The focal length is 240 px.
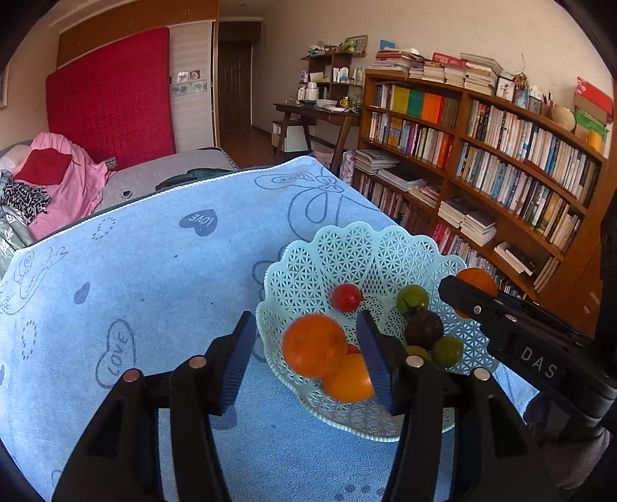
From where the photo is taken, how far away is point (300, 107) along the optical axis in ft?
6.089

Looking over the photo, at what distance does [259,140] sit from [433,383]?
415.5 centimetres

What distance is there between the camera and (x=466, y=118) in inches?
35.12

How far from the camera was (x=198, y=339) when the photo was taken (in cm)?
20.3

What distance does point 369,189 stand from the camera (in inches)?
71.69

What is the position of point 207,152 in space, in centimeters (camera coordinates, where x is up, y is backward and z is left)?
(88.5, -180.1, 85.5)

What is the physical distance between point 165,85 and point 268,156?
5.565ft

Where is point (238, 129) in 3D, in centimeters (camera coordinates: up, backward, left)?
(268.1, -445.9, 146.3)

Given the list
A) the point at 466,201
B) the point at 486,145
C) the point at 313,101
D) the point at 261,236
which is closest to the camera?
the point at 261,236

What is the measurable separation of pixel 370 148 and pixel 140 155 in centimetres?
255.8

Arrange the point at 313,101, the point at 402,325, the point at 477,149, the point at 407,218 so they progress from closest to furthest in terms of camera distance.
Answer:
1. the point at 402,325
2. the point at 477,149
3. the point at 407,218
4. the point at 313,101

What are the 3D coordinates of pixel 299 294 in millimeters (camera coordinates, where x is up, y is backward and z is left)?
(-37, -221, 6)

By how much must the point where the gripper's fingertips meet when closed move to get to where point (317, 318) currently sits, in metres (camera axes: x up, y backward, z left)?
(-0.004, -0.011, -0.007)

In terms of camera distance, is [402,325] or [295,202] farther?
[295,202]

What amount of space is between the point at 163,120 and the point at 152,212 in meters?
2.705

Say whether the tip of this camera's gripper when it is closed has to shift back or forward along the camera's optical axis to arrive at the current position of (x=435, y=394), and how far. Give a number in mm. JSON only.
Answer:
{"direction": "back", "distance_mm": 74}

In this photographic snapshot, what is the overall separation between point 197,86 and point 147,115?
2.723 feet

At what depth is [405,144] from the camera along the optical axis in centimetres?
137.1

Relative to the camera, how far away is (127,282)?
0.239m

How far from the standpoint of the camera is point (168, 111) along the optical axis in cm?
208.0

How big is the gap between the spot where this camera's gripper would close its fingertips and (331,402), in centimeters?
6.7

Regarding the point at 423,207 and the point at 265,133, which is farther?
the point at 265,133

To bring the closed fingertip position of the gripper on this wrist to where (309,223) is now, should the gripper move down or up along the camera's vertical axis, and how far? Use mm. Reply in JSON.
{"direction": "up", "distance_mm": 81}

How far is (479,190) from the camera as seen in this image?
981 mm

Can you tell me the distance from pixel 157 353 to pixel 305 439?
15.6 centimetres

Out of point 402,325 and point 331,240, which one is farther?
point 331,240

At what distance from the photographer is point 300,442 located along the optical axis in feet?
0.468
